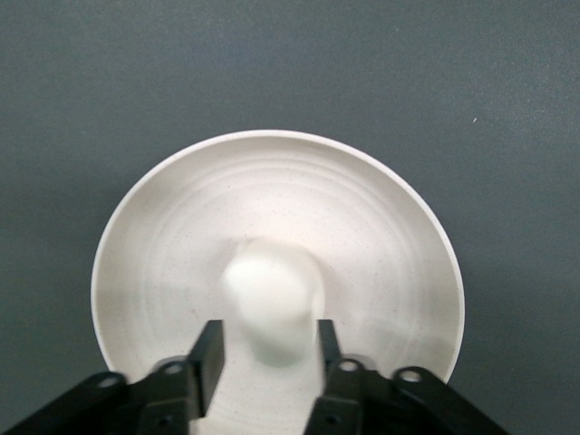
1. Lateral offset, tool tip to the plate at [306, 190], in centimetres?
1.8 right
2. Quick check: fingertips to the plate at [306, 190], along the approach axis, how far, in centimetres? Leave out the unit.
3.1
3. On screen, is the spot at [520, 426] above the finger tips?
no
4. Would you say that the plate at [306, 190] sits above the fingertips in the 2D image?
yes
